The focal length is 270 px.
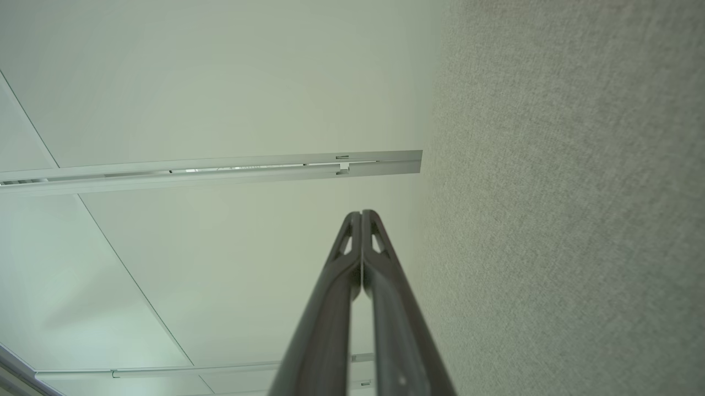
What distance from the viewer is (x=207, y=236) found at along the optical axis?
2.859ft

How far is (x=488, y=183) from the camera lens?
219 mm

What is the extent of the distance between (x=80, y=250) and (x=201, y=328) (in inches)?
21.14

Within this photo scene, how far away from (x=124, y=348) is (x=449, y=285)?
60.24 inches

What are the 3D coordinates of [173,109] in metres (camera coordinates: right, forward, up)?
(-0.446, 0.661, 0.220)

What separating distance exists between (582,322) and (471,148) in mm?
153

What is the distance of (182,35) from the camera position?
57.8cm

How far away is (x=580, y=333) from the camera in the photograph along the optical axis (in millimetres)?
141

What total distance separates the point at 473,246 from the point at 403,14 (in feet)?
1.80

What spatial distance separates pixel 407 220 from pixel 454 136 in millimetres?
619

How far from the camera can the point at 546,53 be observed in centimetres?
15.3

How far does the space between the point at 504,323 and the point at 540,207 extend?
100 millimetres

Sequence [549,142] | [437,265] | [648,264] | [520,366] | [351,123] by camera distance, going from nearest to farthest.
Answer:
[648,264] < [549,142] < [520,366] < [437,265] < [351,123]

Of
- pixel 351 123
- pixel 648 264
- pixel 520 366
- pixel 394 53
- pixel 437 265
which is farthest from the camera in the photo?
pixel 351 123

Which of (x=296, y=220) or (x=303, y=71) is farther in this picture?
(x=296, y=220)

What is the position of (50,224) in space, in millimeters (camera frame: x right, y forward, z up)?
(-954, 804, -83)

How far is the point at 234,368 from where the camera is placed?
4.274 ft

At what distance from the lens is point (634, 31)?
0.10 meters

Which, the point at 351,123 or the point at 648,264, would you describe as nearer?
the point at 648,264

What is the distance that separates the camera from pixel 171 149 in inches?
28.23

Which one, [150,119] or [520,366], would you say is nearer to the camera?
[520,366]

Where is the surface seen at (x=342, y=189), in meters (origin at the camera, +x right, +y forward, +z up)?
(-0.032, 0.809, 0.024)

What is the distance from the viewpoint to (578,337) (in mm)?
142
